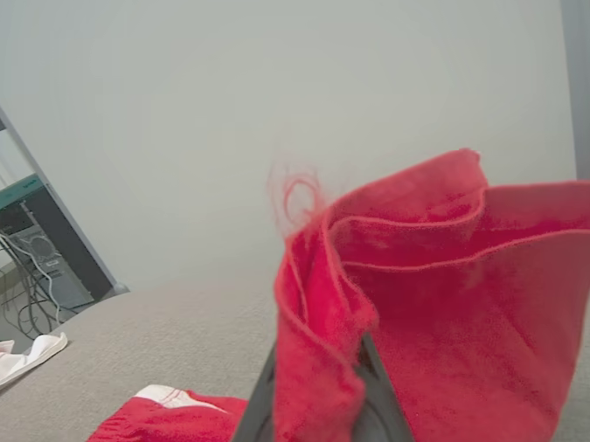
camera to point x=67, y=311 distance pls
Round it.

About 171 cm.

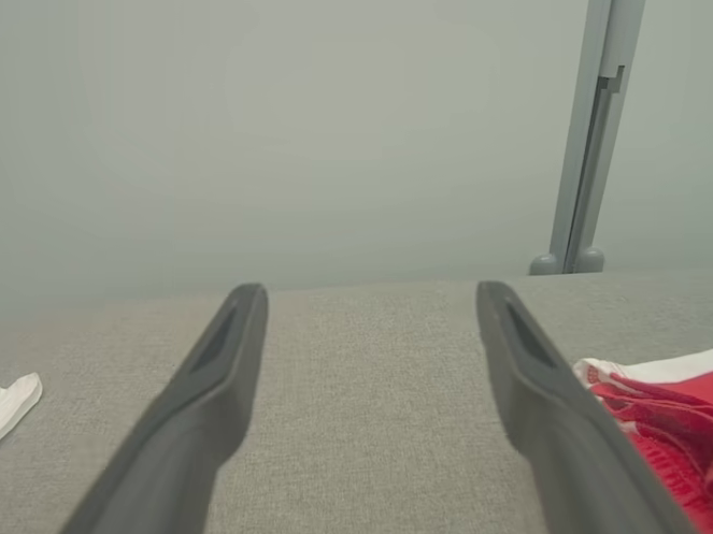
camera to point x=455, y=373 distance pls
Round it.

About 34 cm.

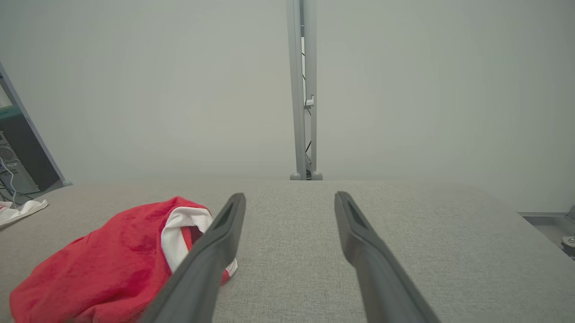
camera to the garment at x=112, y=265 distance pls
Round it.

About 21 cm.

